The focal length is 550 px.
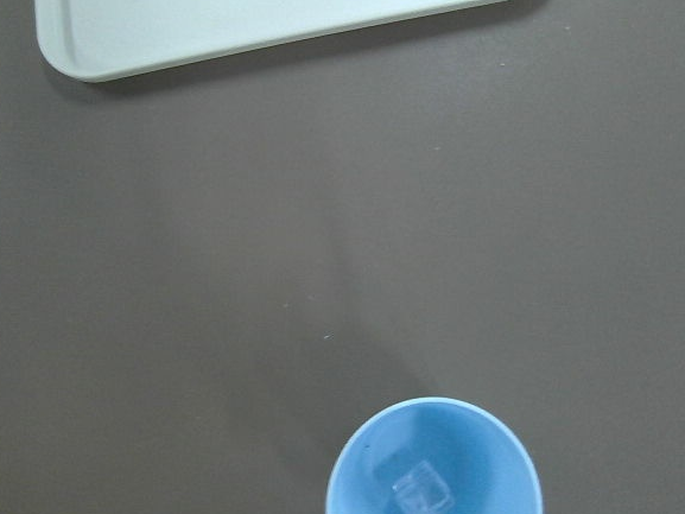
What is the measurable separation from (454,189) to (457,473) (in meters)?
0.145

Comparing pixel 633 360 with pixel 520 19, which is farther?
pixel 520 19

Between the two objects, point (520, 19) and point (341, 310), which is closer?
point (341, 310)

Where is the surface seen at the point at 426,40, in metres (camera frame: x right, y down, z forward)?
(0.048, -0.122, 0.315)

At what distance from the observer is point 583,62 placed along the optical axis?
307mm

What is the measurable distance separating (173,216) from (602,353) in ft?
0.780

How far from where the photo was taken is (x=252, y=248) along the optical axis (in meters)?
0.300

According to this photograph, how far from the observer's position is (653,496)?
26.6 centimetres

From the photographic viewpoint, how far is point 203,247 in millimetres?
302

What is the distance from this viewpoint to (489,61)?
12.22 inches

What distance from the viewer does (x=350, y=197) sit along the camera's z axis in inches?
11.88

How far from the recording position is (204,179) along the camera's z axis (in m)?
0.308

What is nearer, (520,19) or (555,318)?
(555,318)

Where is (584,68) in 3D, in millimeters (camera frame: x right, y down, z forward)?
(134, -104, 306)

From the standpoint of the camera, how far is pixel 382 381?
28.4 cm

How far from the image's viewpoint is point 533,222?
293 mm

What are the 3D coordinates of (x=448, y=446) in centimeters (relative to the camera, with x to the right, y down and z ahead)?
(5.1, 9.2, 26.4)

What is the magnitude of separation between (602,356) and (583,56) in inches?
6.47

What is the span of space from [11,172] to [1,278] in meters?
0.061

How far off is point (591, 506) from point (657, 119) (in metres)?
0.205

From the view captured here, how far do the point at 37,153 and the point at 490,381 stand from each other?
28.1 cm
